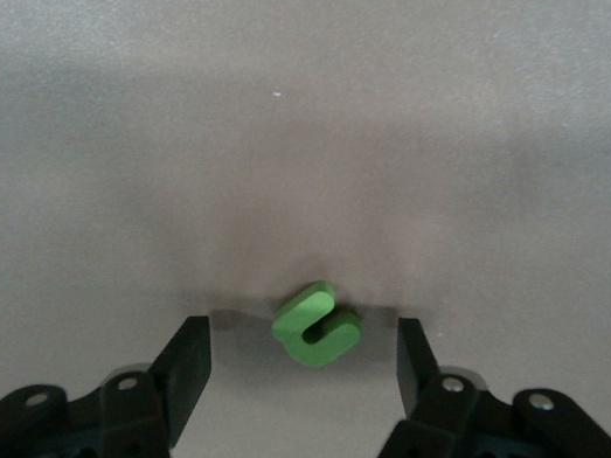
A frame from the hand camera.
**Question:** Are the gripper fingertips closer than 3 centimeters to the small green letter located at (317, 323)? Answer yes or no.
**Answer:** Yes

